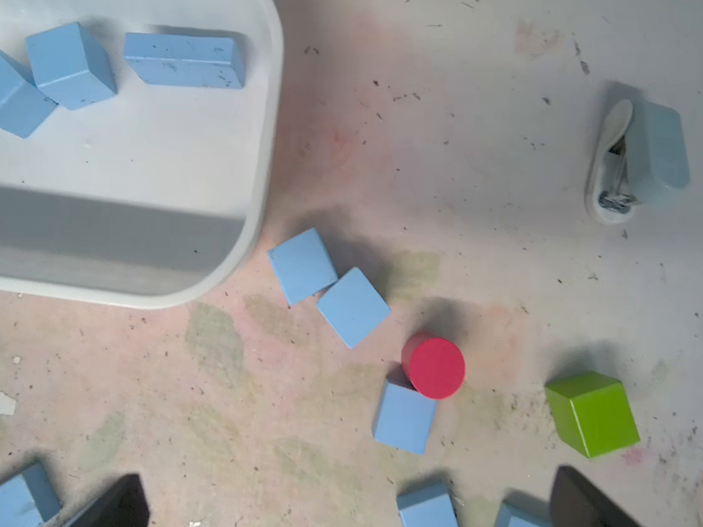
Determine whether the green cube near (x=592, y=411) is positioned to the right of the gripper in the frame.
Yep.

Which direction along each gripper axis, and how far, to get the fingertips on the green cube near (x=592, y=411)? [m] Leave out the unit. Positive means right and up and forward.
[0.131, -0.085, 0.103]

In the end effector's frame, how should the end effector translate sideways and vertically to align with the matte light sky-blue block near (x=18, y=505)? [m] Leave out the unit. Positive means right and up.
[-0.176, -0.134]

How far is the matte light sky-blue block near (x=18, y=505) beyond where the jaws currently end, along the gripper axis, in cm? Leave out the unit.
8.4

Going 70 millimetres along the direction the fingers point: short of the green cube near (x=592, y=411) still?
Yep.

